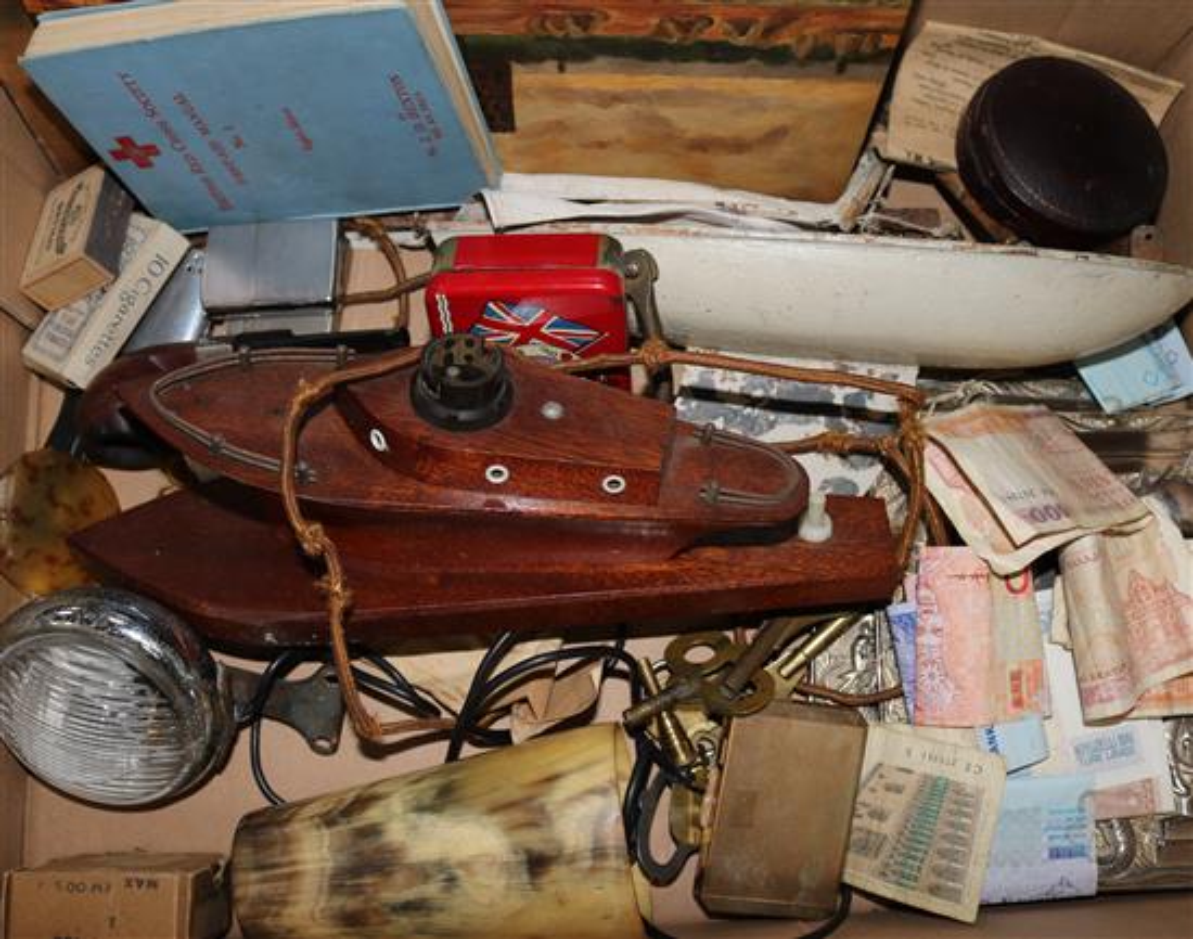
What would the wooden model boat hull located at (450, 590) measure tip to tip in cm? 36.0
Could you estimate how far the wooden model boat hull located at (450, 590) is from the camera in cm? 78.2
